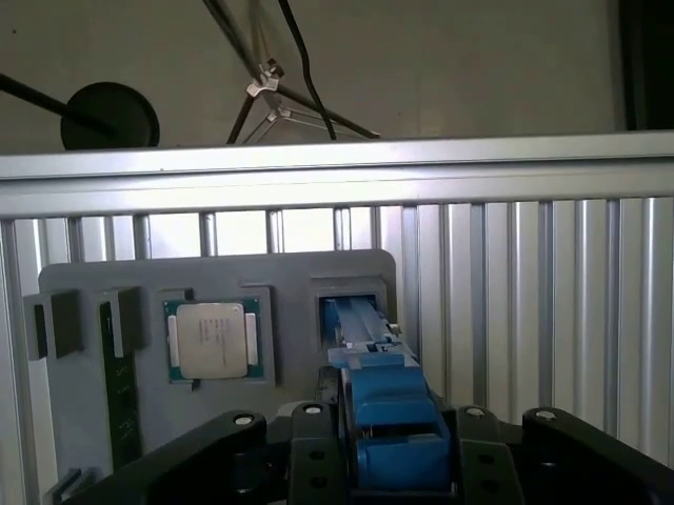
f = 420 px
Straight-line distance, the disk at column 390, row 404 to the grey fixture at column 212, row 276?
Around 16.4cm, point to point.

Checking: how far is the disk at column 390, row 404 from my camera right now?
Around 10.2cm.

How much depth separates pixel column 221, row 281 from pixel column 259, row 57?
80.6cm, approximately.

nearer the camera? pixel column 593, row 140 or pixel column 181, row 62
Pixel column 593, row 140 is closer.

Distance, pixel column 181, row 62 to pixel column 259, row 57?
Somewhere around 20.1cm.

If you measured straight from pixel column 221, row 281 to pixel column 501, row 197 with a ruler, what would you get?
About 17.2cm, straight-line.

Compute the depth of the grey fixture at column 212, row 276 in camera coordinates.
Roughly 24.0cm.

